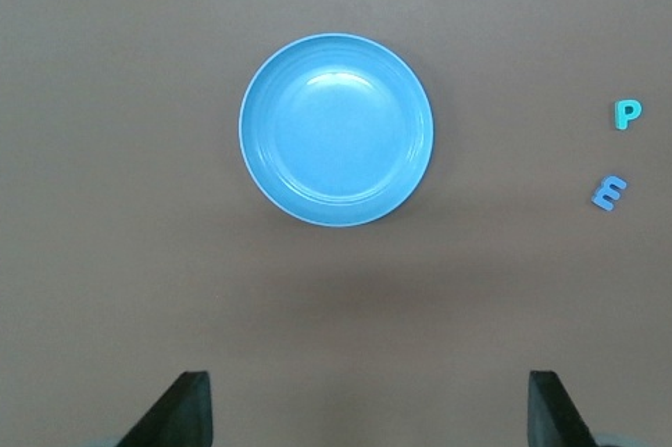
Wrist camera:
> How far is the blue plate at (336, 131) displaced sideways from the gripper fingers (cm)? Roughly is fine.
left 6
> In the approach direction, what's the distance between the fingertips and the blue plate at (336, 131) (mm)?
412
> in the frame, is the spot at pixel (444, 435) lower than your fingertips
yes
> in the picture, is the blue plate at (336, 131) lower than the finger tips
no
